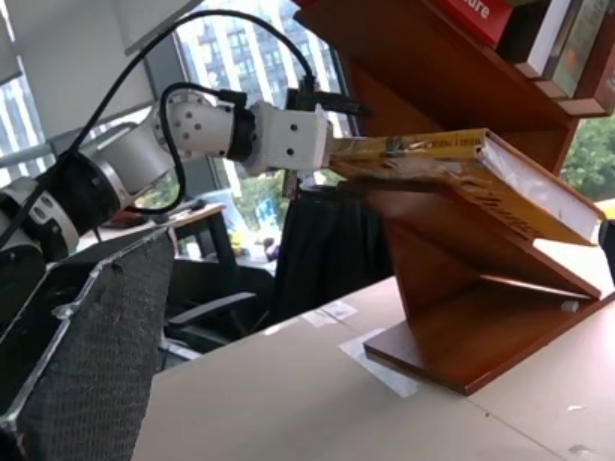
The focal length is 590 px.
Q: I want to know how far the surface at x=68, y=325 is from the camera.
A: 6.7 cm
Q: Which is more close to camera, the surface at x=122, y=356 or the surface at x=593, y=341?
A: the surface at x=122, y=356
Q: The surface at x=345, y=146 and the surface at x=396, y=323: which one is nearer to the camera?
A: the surface at x=345, y=146
Q: Give me the depth of the surface at x=530, y=367.
A: 48.3 cm
Q: Check whether the distance from the camera to the surface at x=173, y=111 exceeds 20 cm. (Y/N)
A: Y
